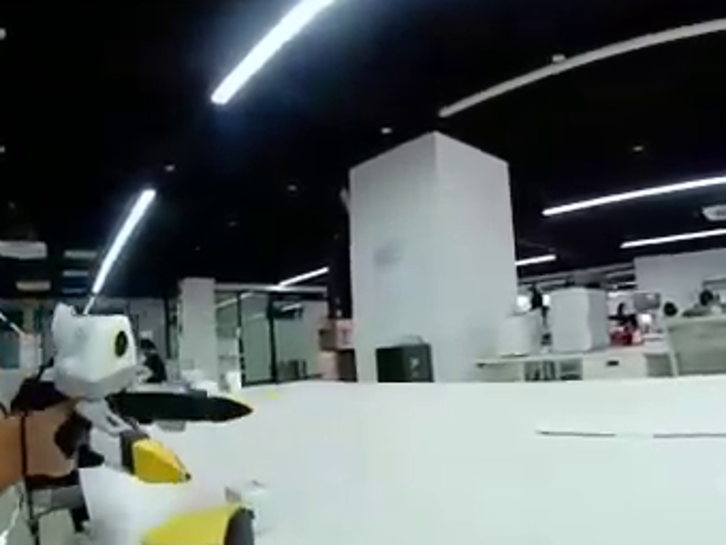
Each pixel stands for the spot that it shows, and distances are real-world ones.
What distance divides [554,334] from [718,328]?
3.813 feet

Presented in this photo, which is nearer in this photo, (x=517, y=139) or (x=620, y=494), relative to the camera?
(x=620, y=494)

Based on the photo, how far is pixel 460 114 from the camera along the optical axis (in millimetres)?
3535

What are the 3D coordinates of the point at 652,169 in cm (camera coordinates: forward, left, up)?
(405.4, -301.8, 121.2)

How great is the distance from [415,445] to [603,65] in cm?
314.6

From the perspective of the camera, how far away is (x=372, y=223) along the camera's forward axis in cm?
401.5

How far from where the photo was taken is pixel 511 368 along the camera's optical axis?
10.250 feet

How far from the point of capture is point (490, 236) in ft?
12.70

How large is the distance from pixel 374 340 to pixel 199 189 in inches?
100.27

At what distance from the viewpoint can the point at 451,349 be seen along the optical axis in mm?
3317

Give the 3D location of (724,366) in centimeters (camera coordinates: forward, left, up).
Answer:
(156.8, -166.3, -42.0)

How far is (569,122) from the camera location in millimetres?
3518

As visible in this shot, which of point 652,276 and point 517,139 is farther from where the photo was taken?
point 652,276

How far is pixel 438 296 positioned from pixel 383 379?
0.76m

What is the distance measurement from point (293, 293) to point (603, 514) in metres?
5.90

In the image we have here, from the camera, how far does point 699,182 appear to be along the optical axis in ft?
12.70

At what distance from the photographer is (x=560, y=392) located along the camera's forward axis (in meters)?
0.99

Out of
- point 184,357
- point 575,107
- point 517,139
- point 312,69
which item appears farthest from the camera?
point 184,357

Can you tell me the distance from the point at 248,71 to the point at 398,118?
142.4 cm

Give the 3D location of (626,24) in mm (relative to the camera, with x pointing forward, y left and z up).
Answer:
(2192, -1502, 1656)

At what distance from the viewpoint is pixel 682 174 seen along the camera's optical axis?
13.119 feet

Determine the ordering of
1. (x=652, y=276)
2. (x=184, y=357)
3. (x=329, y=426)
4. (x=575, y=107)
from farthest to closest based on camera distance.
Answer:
(x=184, y=357), (x=652, y=276), (x=575, y=107), (x=329, y=426)

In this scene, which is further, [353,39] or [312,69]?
[312,69]
